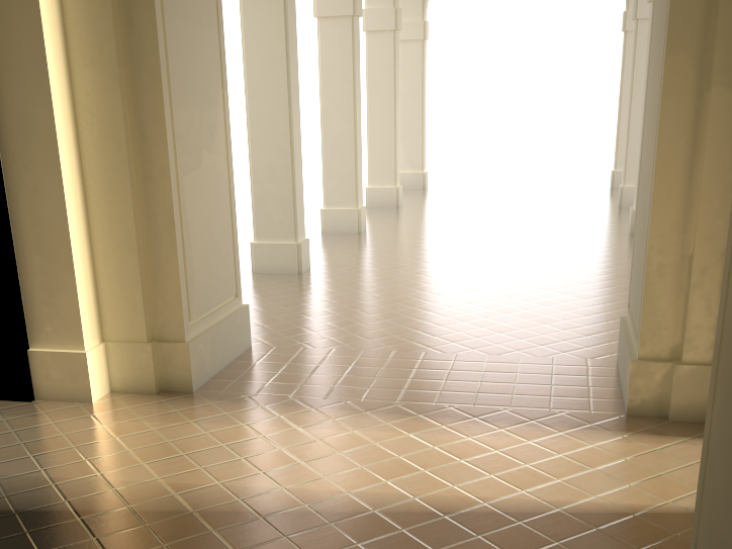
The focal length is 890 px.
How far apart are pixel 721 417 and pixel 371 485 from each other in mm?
2710

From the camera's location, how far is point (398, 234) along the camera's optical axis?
630 inches

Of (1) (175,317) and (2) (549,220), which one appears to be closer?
(1) (175,317)

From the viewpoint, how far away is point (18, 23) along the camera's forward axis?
6.71 meters

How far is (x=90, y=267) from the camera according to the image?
7.24 m

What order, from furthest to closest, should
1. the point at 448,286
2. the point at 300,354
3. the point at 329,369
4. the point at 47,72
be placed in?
the point at 448,286 > the point at 300,354 > the point at 329,369 > the point at 47,72

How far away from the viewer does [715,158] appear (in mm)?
6162

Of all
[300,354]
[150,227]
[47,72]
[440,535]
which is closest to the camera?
[440,535]

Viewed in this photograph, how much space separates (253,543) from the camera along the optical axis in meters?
4.72

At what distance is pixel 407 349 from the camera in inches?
337

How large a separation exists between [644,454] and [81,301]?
443 centimetres

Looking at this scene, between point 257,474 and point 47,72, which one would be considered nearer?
point 257,474

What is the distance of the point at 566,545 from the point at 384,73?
15829mm

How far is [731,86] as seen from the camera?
6.07m

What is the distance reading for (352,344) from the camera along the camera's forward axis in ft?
28.8

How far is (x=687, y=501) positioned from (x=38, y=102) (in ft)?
17.4

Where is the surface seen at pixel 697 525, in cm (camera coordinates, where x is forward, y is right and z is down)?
(349, 134, 100)

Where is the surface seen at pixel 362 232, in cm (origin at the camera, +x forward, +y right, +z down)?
(1629, -7, -74)

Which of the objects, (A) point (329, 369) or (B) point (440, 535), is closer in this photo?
(B) point (440, 535)

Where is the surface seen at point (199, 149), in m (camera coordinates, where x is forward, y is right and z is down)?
(7.68, -1.40, -1.04)

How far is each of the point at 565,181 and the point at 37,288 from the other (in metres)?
19.5

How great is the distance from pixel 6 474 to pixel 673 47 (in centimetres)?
525

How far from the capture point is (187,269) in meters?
7.41
